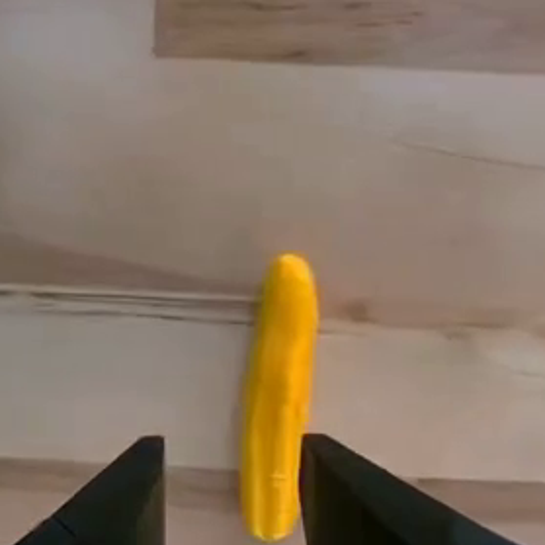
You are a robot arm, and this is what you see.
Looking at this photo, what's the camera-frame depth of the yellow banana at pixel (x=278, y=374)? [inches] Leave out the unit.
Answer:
5.2
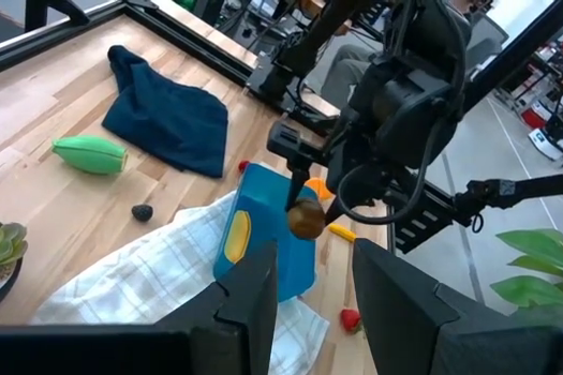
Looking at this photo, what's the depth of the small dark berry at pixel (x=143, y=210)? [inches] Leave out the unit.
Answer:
18.7
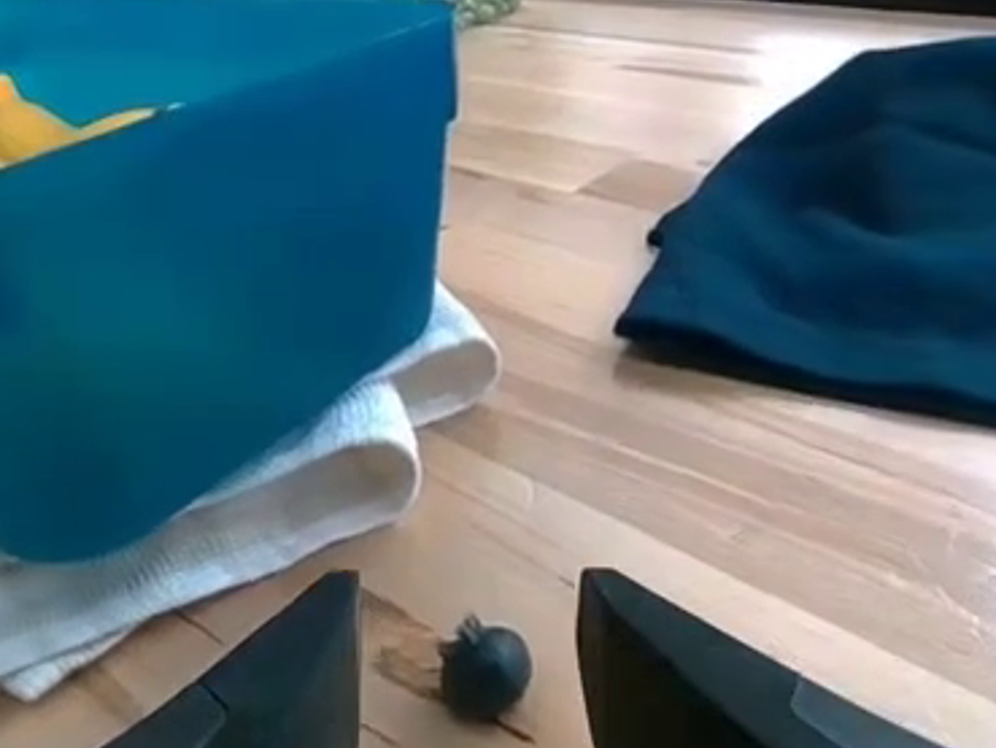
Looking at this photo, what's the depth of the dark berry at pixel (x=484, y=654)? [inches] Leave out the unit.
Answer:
5.6
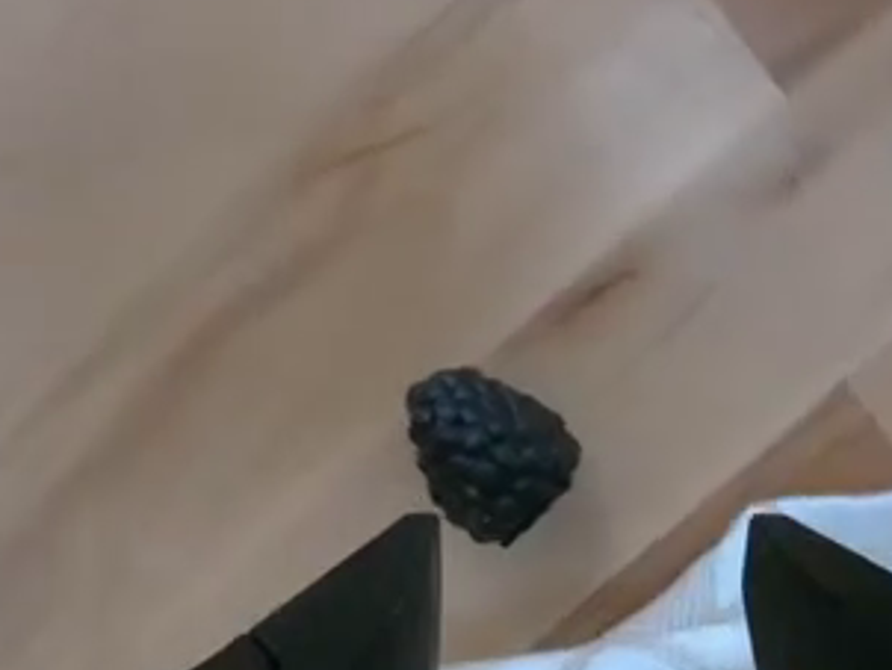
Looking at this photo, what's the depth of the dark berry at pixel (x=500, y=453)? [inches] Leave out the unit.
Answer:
5.5
